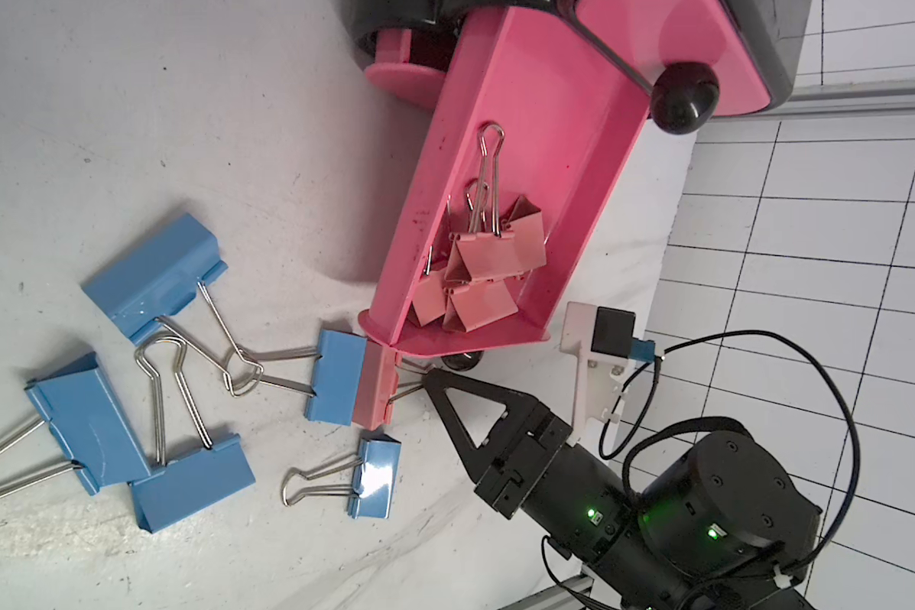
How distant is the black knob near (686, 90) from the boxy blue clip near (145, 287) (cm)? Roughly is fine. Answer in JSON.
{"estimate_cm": 25}

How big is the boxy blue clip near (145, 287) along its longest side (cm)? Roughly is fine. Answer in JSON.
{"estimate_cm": 5}

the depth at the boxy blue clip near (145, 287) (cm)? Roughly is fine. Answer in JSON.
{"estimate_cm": 21}

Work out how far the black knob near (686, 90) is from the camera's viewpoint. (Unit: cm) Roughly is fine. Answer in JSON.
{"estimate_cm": 24}

